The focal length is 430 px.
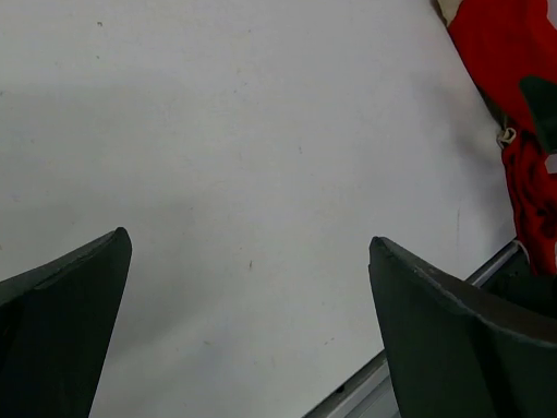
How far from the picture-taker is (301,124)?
353 millimetres

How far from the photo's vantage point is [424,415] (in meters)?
0.100

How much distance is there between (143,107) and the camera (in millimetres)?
259

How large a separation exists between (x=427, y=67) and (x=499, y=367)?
53.1 cm

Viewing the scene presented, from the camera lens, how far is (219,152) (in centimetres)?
29.1

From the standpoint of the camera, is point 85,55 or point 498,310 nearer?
point 498,310

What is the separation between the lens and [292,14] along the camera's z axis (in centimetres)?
37.5

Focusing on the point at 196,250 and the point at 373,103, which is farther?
the point at 373,103

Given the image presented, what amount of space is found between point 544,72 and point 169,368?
2.045 feet

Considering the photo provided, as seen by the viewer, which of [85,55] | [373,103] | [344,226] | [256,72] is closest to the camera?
[85,55]

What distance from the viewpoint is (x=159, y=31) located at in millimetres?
277

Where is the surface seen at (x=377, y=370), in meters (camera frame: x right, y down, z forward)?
(0.081, 0.131, 0.355)

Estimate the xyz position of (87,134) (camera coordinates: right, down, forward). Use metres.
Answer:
(-0.106, -0.041, 0.232)

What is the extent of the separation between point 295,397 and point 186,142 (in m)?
0.187

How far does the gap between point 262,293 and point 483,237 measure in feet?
1.189

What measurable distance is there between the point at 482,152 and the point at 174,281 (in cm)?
49.7

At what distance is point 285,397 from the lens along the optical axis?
28.8cm

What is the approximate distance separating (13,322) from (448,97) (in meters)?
0.572

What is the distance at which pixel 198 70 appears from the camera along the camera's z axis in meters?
0.293

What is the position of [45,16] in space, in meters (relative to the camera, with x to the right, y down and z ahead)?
(-0.130, -0.107, 0.228)

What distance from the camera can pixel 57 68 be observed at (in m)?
0.228

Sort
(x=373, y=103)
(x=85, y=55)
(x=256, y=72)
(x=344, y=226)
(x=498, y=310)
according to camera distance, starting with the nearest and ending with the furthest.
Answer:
(x=498, y=310) → (x=85, y=55) → (x=256, y=72) → (x=344, y=226) → (x=373, y=103)

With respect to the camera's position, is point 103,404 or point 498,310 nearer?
point 498,310
